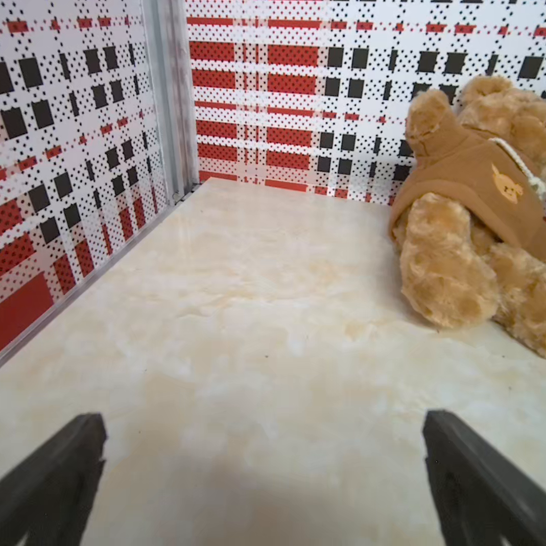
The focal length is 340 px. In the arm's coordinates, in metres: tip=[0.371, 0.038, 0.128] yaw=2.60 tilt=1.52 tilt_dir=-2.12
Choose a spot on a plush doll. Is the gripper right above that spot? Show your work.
Plush doll: pixel (466, 197)
Where the gripper would land: below the image
Error right in the image: about 0.180 m
Error up in the image: about 0.212 m
Image right, in the arm's axes = (cos(yaw), sin(yaw)) = (cos(2.60), sin(2.60)) = (-0.857, 0.516)
Image up, in the arm's axes = (-sin(yaw), cos(yaw)) = (-0.516, -0.857)
Move = error right * image right + error up * image up = 0.180 * (-0.857, 0.516) + 0.212 * (-0.516, -0.857) = (-0.264, -0.089) m
Goal = tip + move = (0.371, 0.038) + (-0.264, -0.089) = (0.107, -0.051) m
Distance to move = sqrt((-0.264)^2 + (-0.089)^2) = 0.279 m
Lined up (within 0.02 m)? 0.279 >= 0.02, so no
